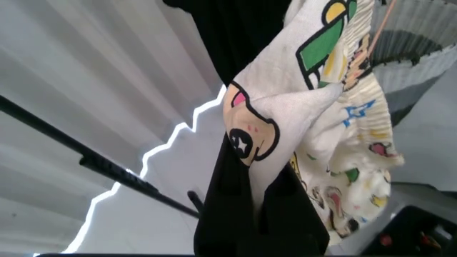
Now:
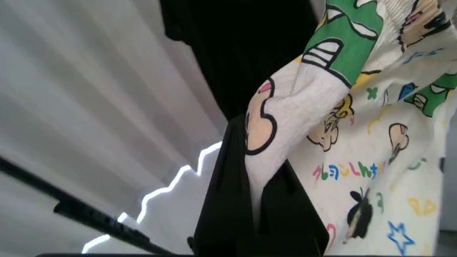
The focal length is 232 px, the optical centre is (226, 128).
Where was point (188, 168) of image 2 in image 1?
[184, 126]
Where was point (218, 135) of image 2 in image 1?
[211, 96]
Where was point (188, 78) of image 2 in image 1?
[184, 38]
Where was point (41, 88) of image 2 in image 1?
[41, 47]
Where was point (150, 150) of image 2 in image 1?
[148, 109]
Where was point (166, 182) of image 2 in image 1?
[164, 139]
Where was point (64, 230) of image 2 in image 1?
[73, 183]
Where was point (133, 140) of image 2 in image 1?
[132, 100]
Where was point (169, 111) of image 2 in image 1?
[166, 71]
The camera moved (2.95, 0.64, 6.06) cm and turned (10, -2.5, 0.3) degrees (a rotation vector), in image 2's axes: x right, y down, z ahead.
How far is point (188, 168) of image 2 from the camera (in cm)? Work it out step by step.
Same point in image 1: (184, 126)
Lens distortion: small
Corrected for the turn = (184, 126) rotated by (-10, 2.5, -0.3) degrees = (194, 167)
Parallax in x = 194 − 188 = 6 px, too small to triangulate
Depth by eye ≈ 128.2 cm
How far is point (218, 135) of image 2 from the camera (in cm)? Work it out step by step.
Same point in image 1: (211, 96)
Lens distortion: small
Corrected for the turn = (211, 96) rotated by (-10, 2.5, -0.3) degrees = (221, 137)
Parallax in x = 221 − 218 = 3 px, too small to triangulate
Depth by eye ≈ 133.9 cm
